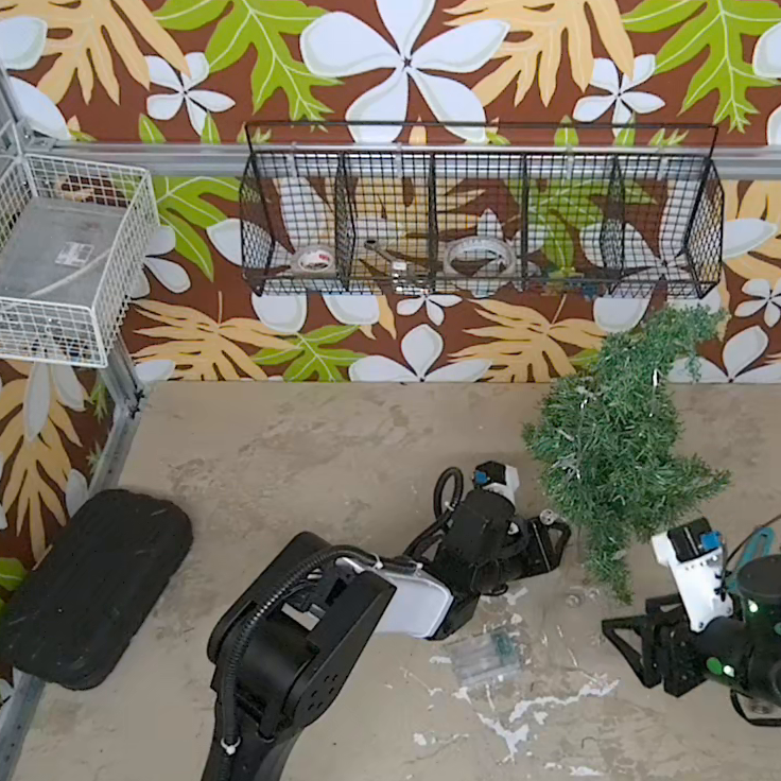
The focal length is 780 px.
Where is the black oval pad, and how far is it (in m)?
(79, 607), 0.918 m
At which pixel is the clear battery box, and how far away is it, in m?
(499, 656), 0.943 m
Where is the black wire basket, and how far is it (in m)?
(345, 205), 0.981 m
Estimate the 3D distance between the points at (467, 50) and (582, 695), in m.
0.75
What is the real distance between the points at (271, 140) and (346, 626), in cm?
65.4
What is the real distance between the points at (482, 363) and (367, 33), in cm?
52.0
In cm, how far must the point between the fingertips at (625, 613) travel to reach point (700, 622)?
10.4
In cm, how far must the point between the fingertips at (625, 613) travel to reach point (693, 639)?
10.5
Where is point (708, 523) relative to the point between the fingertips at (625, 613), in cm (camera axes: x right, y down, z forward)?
5.4, -9.6, -9.0
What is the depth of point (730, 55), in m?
0.87
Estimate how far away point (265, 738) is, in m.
0.58
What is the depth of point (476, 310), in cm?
116.0
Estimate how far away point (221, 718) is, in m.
0.60
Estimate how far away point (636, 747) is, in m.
0.89
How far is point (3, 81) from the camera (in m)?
0.89
